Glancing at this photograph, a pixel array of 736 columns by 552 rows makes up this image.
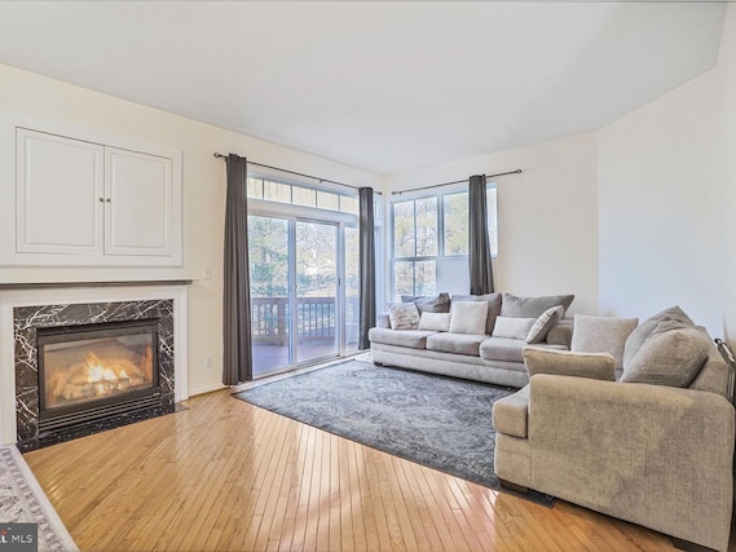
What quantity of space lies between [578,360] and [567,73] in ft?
7.67

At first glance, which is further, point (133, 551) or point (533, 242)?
point (533, 242)

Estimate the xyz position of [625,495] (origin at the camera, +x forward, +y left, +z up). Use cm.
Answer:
(180, -120, -103)

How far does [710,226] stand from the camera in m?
3.06

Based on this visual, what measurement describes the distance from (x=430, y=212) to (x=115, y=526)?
16.6ft

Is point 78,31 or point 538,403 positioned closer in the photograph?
point 538,403

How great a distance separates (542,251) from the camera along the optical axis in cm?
483

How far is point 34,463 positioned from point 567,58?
4632 millimetres

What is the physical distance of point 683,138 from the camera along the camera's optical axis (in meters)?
3.33

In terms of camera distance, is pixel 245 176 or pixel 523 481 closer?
pixel 523 481

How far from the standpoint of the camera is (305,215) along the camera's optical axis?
5.05 meters

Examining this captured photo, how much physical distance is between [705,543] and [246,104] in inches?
164

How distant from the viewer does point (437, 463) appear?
245cm

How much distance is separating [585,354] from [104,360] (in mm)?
3749

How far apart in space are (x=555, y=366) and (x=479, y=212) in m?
3.33

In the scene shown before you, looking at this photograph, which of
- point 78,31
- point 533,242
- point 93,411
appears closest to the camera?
point 78,31

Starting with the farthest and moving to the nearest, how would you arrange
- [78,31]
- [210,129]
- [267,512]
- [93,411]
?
1. [210,129]
2. [93,411]
3. [78,31]
4. [267,512]

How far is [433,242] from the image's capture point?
5.80 metres

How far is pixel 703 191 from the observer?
10.3 feet

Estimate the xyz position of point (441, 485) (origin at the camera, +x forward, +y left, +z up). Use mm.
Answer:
(2210, -426, -1213)

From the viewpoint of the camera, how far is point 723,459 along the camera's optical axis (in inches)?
63.3

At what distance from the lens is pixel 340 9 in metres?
2.25

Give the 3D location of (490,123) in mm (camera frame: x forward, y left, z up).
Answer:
(4067, -1306, 1624)
